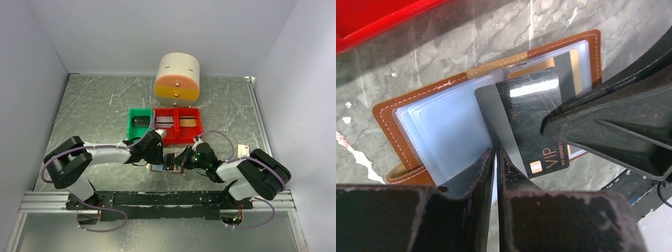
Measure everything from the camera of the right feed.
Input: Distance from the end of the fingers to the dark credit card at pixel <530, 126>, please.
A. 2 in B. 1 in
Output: B
